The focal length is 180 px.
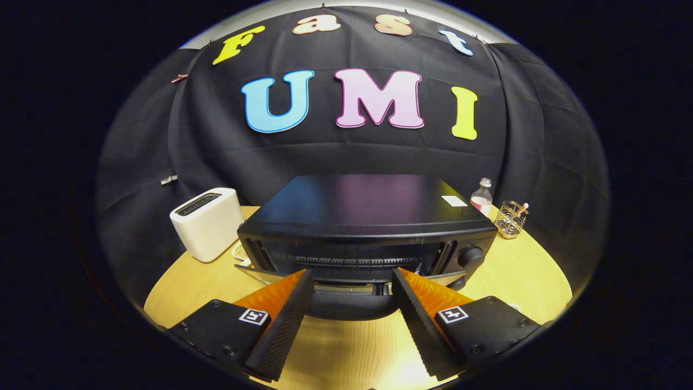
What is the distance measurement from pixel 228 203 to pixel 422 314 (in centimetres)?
49.7

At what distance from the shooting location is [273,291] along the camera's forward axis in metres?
0.10

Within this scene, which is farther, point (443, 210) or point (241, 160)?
point (241, 160)

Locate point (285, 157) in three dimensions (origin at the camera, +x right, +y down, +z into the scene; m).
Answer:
(-0.274, -0.208, 0.672)

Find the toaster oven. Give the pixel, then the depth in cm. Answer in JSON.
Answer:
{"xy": [367, 216], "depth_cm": 20.8}

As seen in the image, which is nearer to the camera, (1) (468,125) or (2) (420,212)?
(2) (420,212)

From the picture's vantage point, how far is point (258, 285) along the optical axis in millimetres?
295

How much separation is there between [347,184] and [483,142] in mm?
845

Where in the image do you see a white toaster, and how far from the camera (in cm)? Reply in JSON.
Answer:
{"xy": [207, 222], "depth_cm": 31.9}

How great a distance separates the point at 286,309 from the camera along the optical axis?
0.08 m

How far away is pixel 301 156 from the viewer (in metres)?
0.68

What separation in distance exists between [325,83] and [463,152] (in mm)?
721

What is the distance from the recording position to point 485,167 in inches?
29.18

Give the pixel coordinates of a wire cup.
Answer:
[510, 220]

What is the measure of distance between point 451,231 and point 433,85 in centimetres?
80.0

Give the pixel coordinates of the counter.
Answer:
[531,282]

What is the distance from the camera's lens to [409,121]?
0.64m

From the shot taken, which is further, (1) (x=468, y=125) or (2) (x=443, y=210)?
(1) (x=468, y=125)

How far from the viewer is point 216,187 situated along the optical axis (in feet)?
2.14

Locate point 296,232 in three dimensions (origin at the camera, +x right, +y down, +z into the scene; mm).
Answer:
(-59, 37, 180)

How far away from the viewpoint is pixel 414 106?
0.61 meters

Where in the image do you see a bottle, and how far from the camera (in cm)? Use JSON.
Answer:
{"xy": [481, 197], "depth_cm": 37.1}
